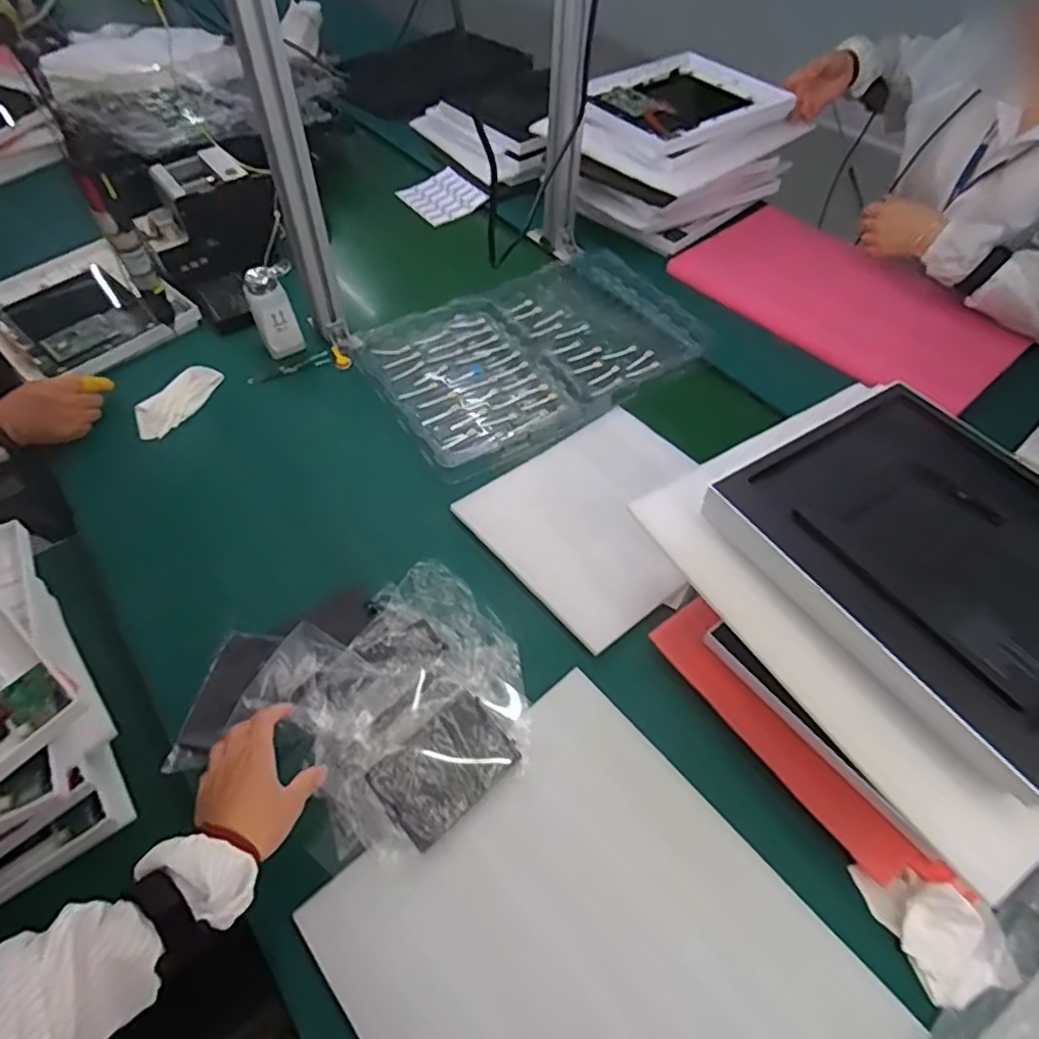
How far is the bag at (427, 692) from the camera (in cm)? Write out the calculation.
Edge pixels: (420, 561), (422, 852)
Physical size ≈ 27.6 cm
Size in pixels = sqrt((422 - 420)^2 + (852 - 561)^2) = 291 px
Focal length ≈ 640 px
Depth = focal length * physical size / size in pixels = 640 * 27.6 / 291 = 60.7 cm
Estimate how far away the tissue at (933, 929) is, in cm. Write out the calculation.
Edge pixels: (856, 864), (956, 1010)
Physical size ≈ 14.3 cm
Size in pixels = sqrt((956 - 856)^2 + (1010 - 864)^2) = 177 px
Depth = focal length * physical size / size in pixels = 640 * 14.3 / 177 = 51.7 cm
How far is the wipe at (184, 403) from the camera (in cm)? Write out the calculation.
Edge pixels: (138, 434), (222, 373)
Physical size ≈ 14.6 cm
Size in pixels = sqrt((222 - 138)^2 + (434 - 373)^2) = 104 px
Depth = focal length * physical size / size in pixels = 640 * 14.6 / 104 = 89.8 cm
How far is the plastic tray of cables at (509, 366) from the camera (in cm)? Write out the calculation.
Edge pixels: (400, 421), (649, 281)
Physical size ≈ 40.6 cm
Size in pixels = sqrt((649 - 400)^2 + (421 - 281)^2) = 286 px
Depth = focal length * physical size / size in pixels = 640 * 40.6 / 286 = 90.9 cm
